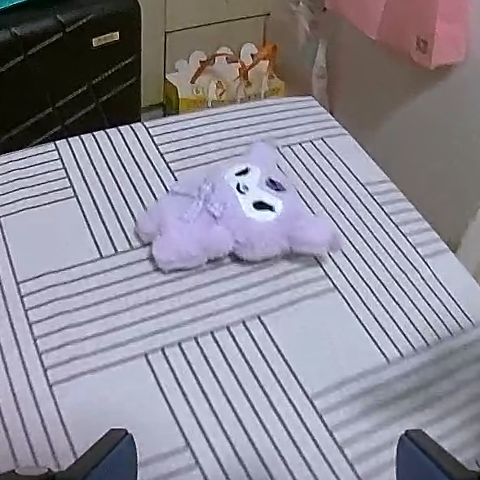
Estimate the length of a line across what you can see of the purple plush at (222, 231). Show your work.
Actual size ~ 9.9 cm
Opposite edges: (156, 264), (298, 195)
Size in the image = sqrt((298 - 156)**2 + (264 - 195)**2) = 158 px
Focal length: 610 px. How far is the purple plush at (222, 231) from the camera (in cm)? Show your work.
Depth = focal length * actual size / size in the image = 610 * 9.9 / 158 = 38.2 cm
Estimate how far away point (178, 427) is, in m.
0.311
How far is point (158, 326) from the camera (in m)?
0.348
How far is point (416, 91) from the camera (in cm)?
108.2
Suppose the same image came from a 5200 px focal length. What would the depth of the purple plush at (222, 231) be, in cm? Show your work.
Depth = focal length * actual size / size in the image = 5200 * 9.9 / 158 = 325.8 cm
